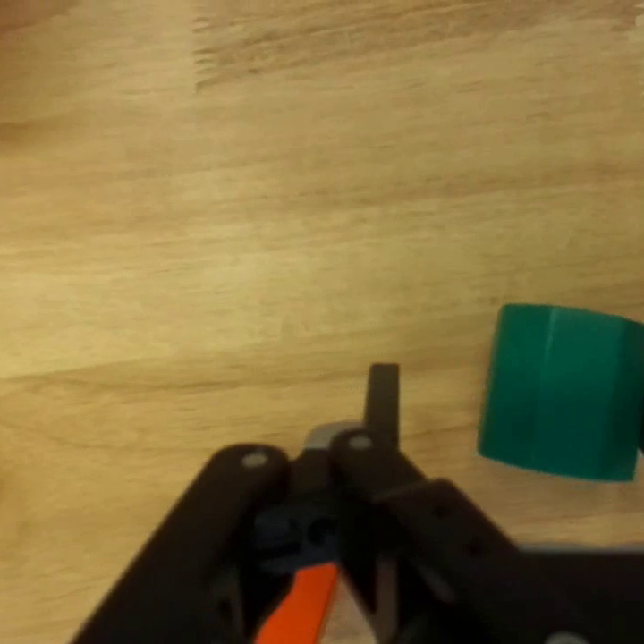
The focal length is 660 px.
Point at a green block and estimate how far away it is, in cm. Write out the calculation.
Pixel: (562, 419)
Endpoints: (553, 473), (579, 309)
Apparent size = sqrt((579 - 553)^2 + (473 - 309)^2) = 166 px
True size: about 3.9 cm
Distance from the camera = focal length * true size / apparent size = 660 * 3.9 / 166 = 15.5 cm
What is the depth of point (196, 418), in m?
0.19
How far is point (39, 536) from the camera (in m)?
0.19
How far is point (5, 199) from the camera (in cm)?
19.7
